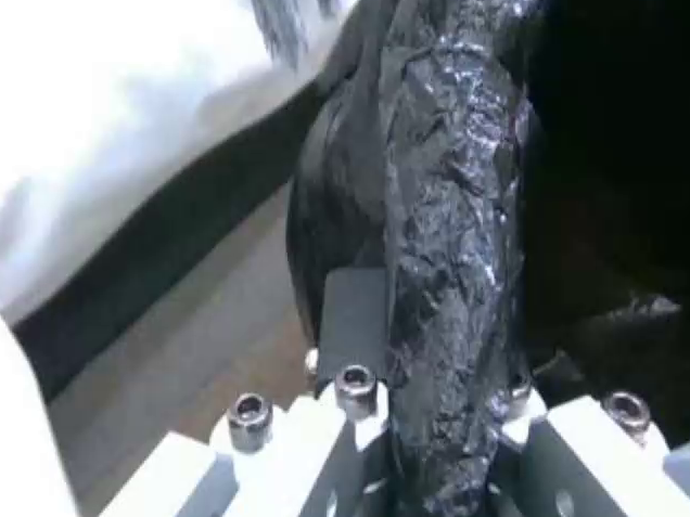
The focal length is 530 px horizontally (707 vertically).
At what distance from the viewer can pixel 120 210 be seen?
248 mm

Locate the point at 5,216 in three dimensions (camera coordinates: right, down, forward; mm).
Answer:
(-126, -12, 199)

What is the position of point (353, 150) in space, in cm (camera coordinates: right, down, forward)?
(0.2, -2.0, 13.1)

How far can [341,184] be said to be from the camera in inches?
5.34

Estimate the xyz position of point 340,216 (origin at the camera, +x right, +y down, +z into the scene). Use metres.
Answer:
(-0.001, -0.008, 0.139)

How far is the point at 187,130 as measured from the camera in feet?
0.788

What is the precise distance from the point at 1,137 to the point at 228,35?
0.091 metres

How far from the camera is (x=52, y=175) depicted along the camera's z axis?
20.3cm

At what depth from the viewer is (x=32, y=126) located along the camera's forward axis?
0.193m

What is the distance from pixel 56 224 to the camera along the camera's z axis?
217mm

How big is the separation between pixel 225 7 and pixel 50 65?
70mm

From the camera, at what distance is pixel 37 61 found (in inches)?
7.34

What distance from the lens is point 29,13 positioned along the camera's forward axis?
0.180 metres

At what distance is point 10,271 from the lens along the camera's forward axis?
215 millimetres
